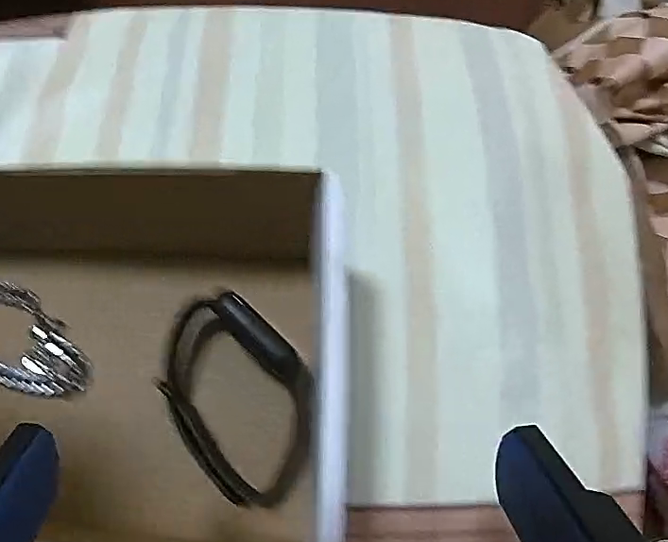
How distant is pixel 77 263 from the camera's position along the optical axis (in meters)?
0.226

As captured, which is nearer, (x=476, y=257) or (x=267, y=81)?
(x=476, y=257)

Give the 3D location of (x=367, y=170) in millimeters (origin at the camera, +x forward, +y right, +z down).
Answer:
(252, 15, -44)

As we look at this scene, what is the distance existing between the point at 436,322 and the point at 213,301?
8.9cm

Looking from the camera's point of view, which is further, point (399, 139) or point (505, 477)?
point (399, 139)

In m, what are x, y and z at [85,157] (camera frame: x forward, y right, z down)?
(0.246, -0.113, -0.052)

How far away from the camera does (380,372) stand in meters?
0.222

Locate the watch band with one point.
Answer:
(238, 398)

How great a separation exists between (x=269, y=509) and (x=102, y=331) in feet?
0.311

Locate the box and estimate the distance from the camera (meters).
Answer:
[333,376], 0.151 meters

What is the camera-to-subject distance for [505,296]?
0.773 ft

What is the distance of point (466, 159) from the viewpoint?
0.843 feet

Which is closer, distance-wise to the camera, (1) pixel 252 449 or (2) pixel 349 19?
(1) pixel 252 449

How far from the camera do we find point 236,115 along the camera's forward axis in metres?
0.259

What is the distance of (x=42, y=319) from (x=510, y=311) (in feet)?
0.630

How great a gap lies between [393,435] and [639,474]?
114mm

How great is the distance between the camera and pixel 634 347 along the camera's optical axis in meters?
0.237

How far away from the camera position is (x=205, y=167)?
0.565ft

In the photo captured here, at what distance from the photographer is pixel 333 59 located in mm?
274
